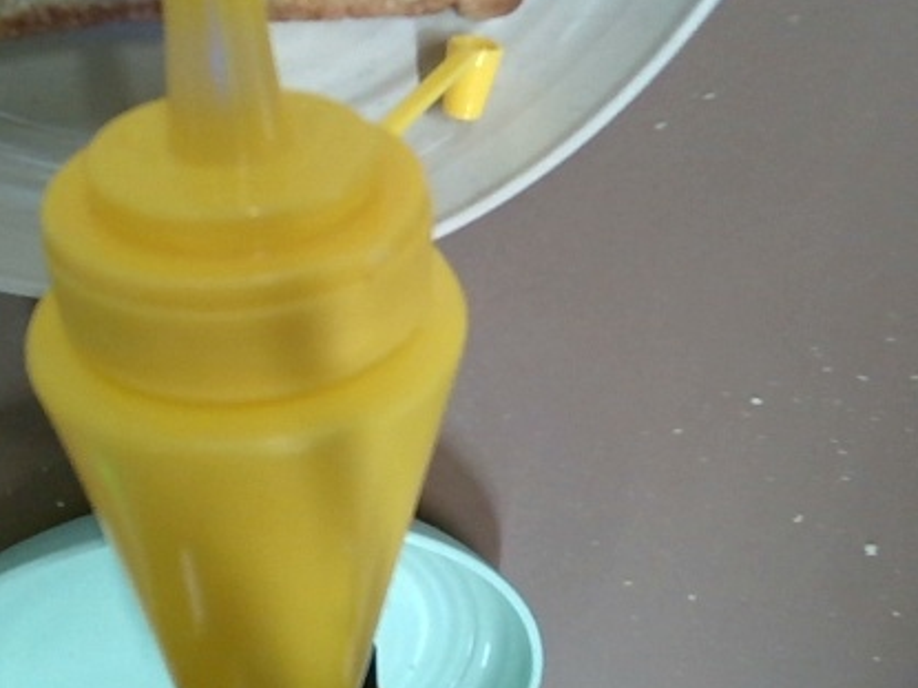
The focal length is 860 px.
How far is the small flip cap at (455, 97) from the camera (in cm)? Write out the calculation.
Real span ≈ 1.2 cm
Opposite edges: (428, 75), (479, 117)
Span in the image = √((479 - 428)² + (117 - 75)²) = 66 px
Depth = focal length · real span / span in the image = 860 · 1.2 / 66 = 15.6 cm
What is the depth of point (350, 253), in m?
0.077
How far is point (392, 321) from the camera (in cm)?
8.4
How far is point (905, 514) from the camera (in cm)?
30.7
